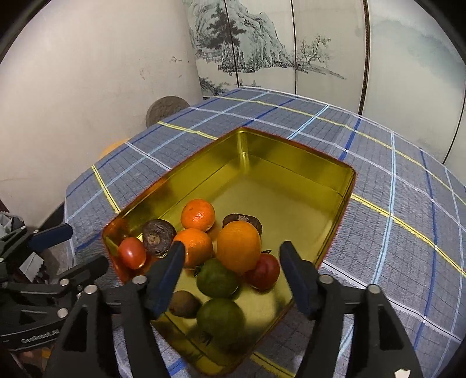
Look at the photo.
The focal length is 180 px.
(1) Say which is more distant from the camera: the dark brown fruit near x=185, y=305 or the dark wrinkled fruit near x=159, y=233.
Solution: the dark wrinkled fruit
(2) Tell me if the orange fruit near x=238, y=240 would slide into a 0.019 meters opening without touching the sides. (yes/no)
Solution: no
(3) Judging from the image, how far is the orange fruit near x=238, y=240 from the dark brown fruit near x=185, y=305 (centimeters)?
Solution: around 7.1 centimeters
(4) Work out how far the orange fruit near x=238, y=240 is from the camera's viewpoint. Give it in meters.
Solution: around 0.123 meters
